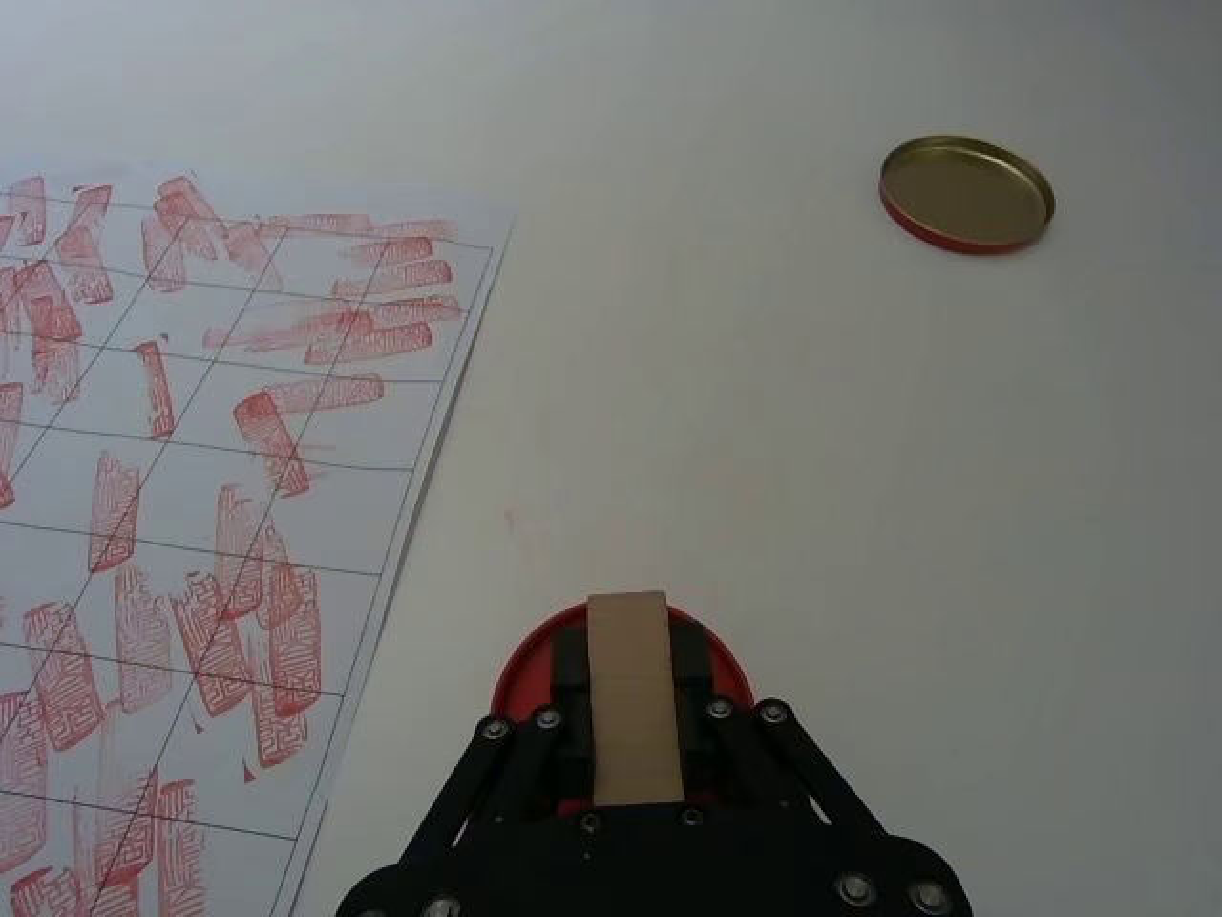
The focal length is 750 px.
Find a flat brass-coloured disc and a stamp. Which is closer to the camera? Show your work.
Flat brass-coloured disc: at (967, 193), depth ~ 28.6 cm
Stamp: at (634, 692), depth ~ 15.3 cm
Compare the depths: 15.3 < 28.6
Answer: stamp
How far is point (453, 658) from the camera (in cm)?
19.1
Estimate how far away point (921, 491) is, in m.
0.220
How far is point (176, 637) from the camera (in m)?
0.193
